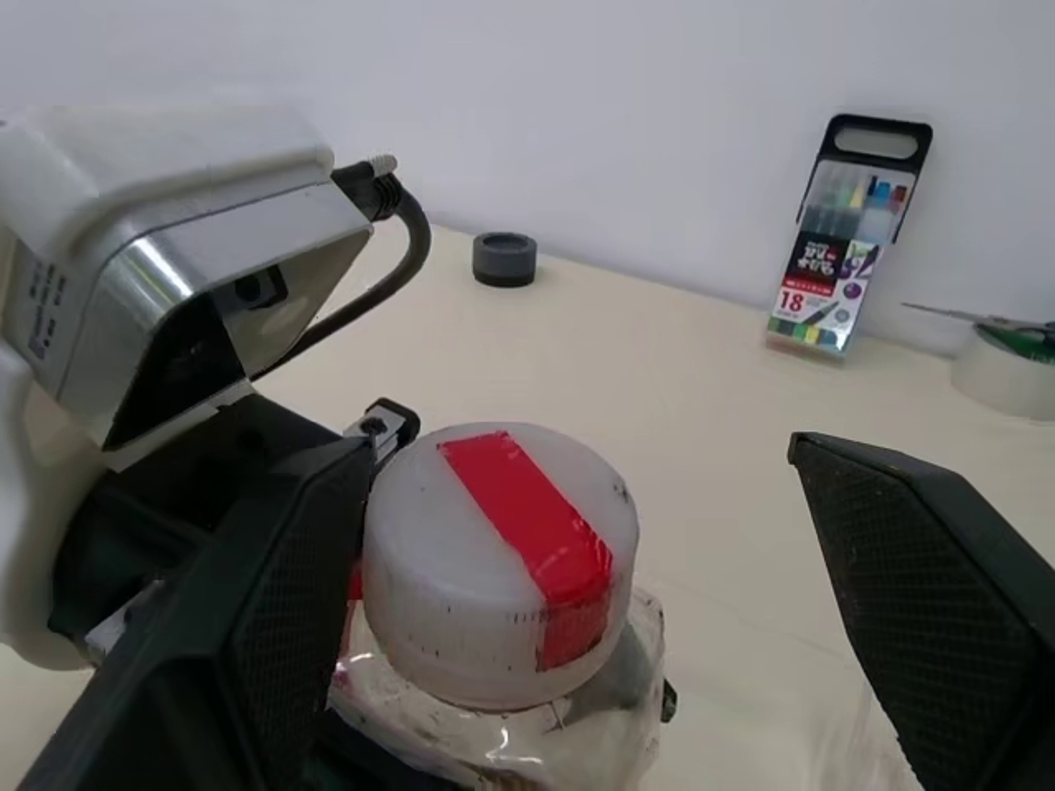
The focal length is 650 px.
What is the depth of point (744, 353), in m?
0.54
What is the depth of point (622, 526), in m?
0.09
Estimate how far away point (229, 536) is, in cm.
6.8
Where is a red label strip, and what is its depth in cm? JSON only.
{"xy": [566, 556], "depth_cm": 8.0}
